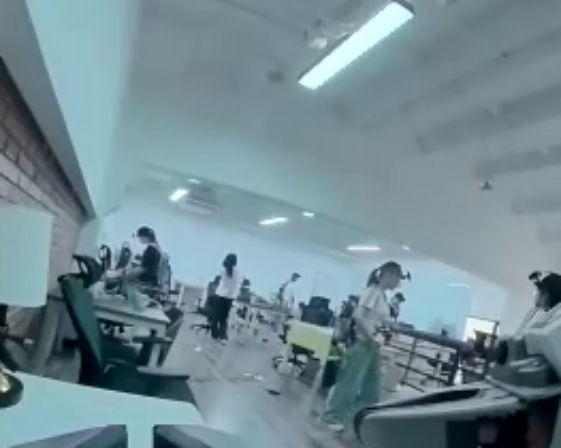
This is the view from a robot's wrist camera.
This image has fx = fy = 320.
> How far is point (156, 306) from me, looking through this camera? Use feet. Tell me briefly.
Estimated at 7.0 feet.
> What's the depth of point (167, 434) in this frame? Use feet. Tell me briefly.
Its depth is about 0.3 feet.
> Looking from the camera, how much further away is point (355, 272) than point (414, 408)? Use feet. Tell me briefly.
About 16.9 feet further away.
